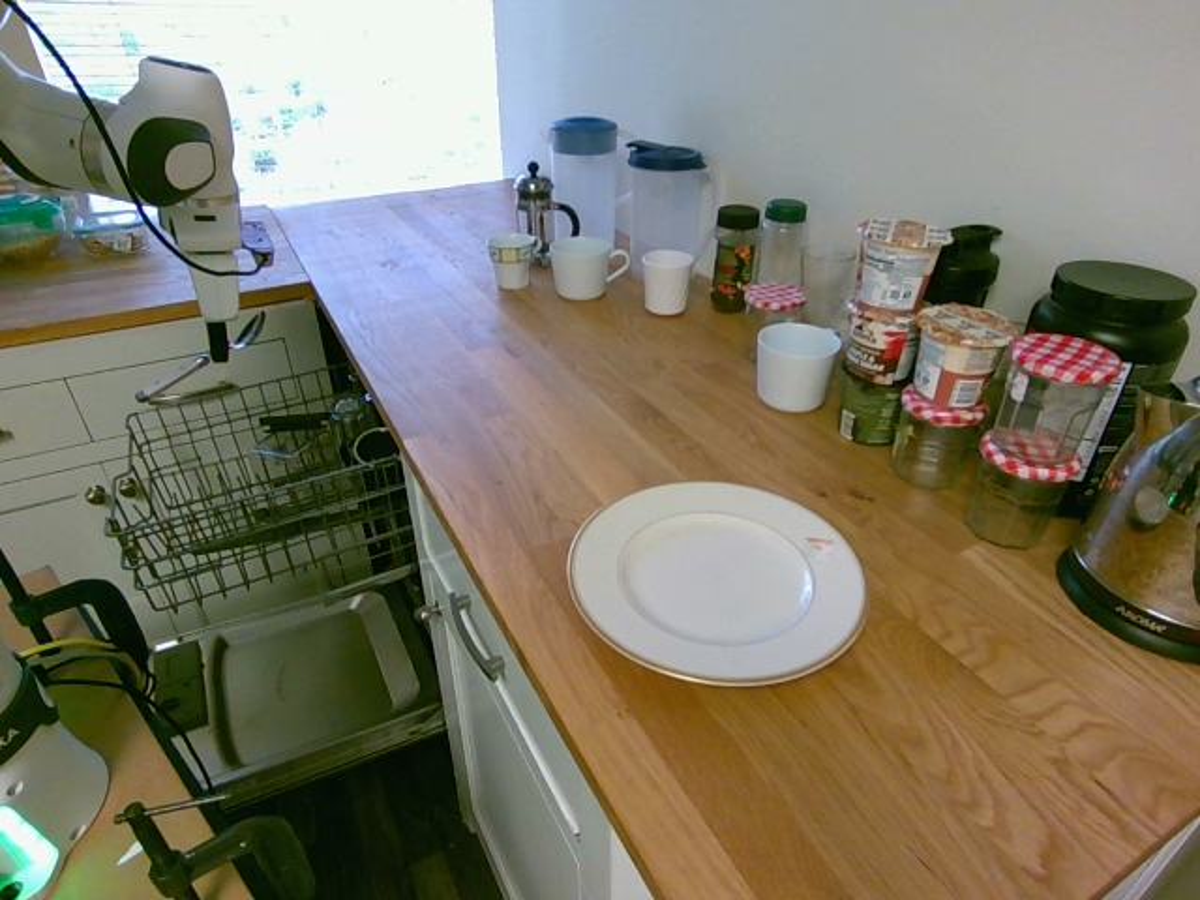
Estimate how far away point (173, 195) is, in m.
0.726
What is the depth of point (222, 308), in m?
0.820
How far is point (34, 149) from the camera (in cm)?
69.0
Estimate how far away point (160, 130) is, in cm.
69.4
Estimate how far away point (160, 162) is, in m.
0.697
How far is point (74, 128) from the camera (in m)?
0.681
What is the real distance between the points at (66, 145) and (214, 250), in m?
0.154
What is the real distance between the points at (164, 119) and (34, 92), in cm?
11.6
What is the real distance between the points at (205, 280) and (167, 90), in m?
0.188
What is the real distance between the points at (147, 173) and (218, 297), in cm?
15.1
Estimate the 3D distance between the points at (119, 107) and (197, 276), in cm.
17.3
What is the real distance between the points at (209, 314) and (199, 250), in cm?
7.1
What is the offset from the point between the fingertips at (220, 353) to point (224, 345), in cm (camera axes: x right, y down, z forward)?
1.3, -0.8, -1.5
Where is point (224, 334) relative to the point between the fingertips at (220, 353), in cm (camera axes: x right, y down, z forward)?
1.9, -2.1, -2.6
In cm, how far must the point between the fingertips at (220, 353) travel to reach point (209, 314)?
14.5
